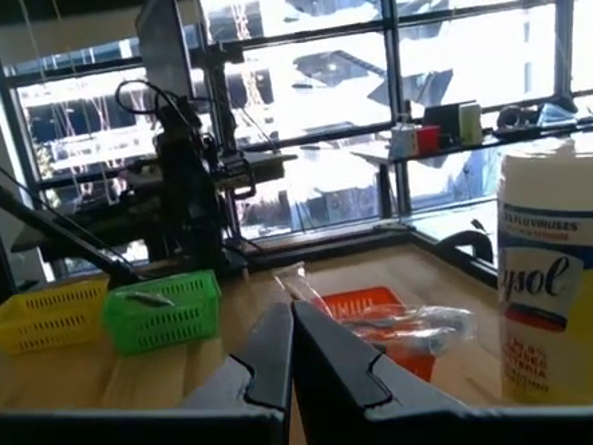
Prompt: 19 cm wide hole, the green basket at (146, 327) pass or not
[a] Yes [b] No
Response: [a]

